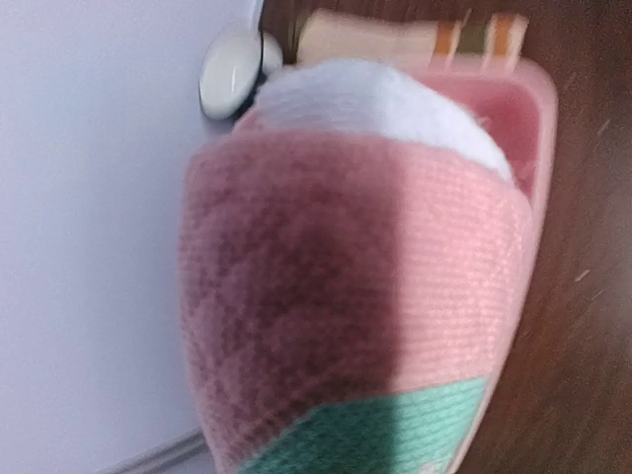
Please identify which of the surface at (75, 340) and the surface at (481, 102) is nearest the camera. Answer in a sentence.
It's the surface at (481, 102).
If you stretched a string from the surface at (467, 96) straight to the surface at (481, 102), how long would it be (centimeters)? Answer in a sentence.
They're about 1.1 cm apart.
Camera-wise, the surface at (118, 169) or the surface at (593, 166), which is closer? Answer in a sentence.
The surface at (593, 166) is closer to the camera.
What's the length of the vector from the surface at (593, 190) to the surface at (118, 169) (centimeters)? Tell me briefly.
~47.1 cm
Guess how far the surface at (593, 190) is from the lens. (Unit: centimeters) Tell me briefly.
Roughly 19.9 cm.
How far back from the lens is the surface at (559, 123) (centimeters)? Tell me briefly.
Looks like 20.9 cm.
Work out how far the surface at (467, 96) is from the camera's viewpoint. (Unit: centimeters) Tell me briefly.
Close to 20.7 cm.
The surface at (75, 340) from the surface at (593, 166), distance (centimeters)? Answer in a sentence.
I get 55.4 cm.
